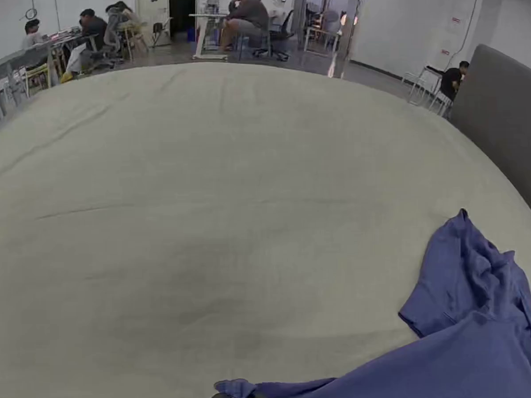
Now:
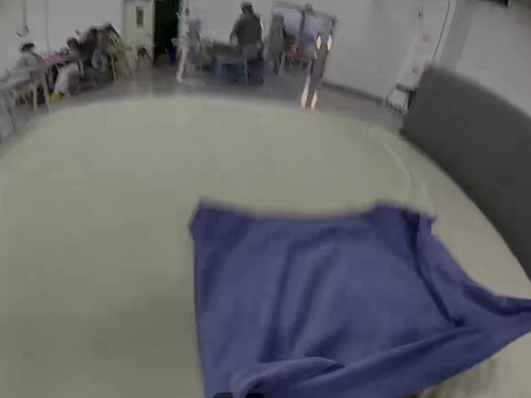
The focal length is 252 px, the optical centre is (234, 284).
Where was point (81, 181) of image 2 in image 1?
[62, 170]
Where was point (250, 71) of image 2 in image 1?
[274, 47]
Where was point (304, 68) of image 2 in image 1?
[330, 45]
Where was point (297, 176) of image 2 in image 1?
[360, 164]
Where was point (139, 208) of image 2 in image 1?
[135, 211]
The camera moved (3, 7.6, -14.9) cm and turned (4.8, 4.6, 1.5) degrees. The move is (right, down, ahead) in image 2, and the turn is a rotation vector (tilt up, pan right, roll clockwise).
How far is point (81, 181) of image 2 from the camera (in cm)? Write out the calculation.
In image 1: (62, 170)
Lens distortion: too large to triangulate
Estimated depth: about 45.5 cm
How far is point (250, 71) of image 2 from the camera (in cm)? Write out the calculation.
In image 1: (274, 47)
Lens distortion: too large to triangulate
Estimated depth: about 339.3 cm
